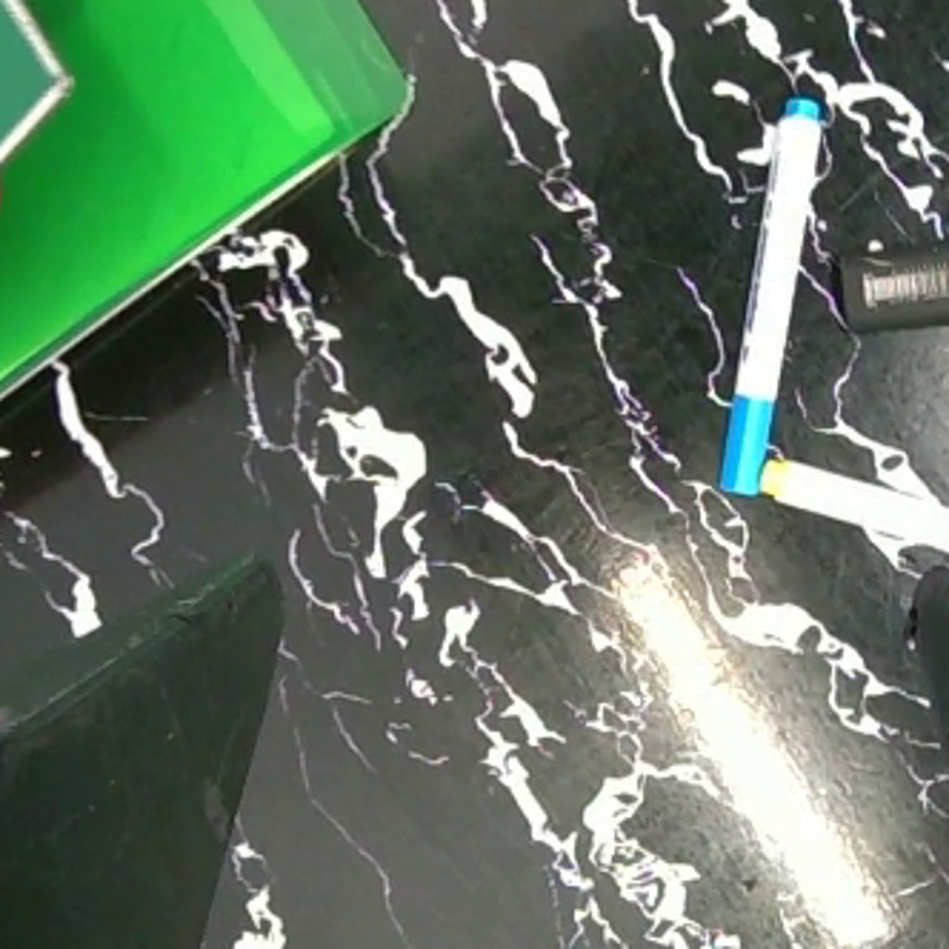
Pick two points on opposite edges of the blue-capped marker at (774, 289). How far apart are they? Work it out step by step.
Real size ≈ 12.4 cm
Endpoints: (744, 495), (804, 97)
Apparent size = √((804 - 744)² + (495 - 97)²) = 402 px
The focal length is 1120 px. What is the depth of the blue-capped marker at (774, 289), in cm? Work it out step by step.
Distance from the camera = focal length × real size / apparent size = 1120 × 12.4 / 402 = 34.5 cm
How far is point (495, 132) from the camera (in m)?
0.366
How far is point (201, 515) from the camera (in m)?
0.387
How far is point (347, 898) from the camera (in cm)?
38.3
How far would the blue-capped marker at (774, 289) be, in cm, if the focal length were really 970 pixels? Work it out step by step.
Distance from the camera = focal length × real size / apparent size = 970 × 12.4 / 402 = 29.9 cm
